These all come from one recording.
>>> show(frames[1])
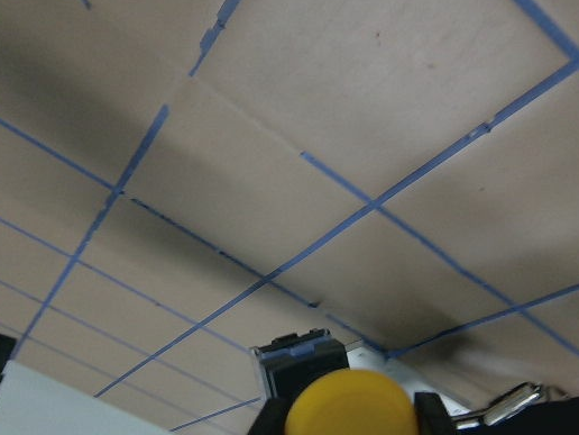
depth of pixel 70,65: 21.5 inches
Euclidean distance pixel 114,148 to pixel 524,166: 17.8 inches
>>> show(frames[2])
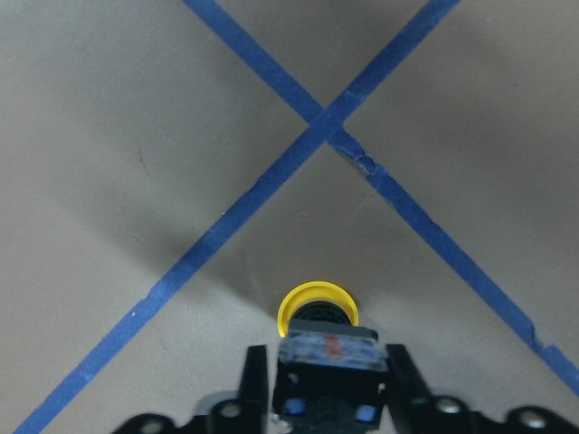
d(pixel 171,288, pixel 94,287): 1.5 inches
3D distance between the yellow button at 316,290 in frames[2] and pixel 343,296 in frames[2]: 0.5 inches
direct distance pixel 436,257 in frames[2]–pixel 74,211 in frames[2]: 6.8 inches
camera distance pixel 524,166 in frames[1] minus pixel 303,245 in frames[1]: -7.3 inches
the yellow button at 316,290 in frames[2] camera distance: 7.9 inches
